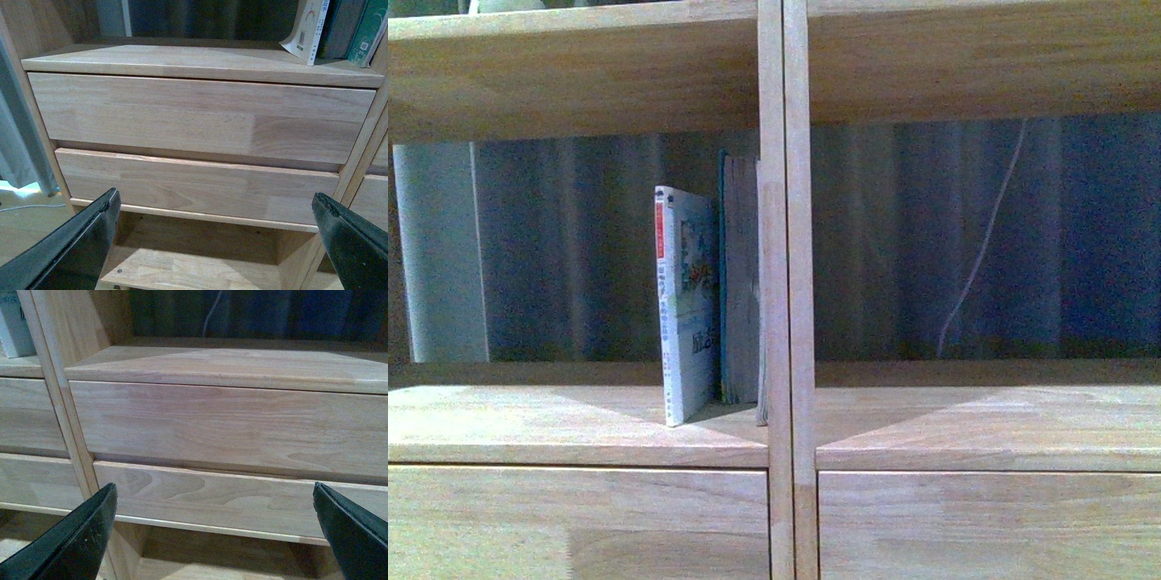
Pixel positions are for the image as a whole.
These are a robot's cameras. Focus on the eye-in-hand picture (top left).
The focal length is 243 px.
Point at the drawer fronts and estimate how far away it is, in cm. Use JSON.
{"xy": [200, 115], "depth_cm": 39.8}
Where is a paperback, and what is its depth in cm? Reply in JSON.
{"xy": [308, 31], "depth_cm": 38.2}
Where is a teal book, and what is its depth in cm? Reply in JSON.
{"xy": [367, 33], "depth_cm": 36.3}
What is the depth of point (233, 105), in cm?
38.1
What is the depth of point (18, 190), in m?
1.285
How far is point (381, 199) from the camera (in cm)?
43.7
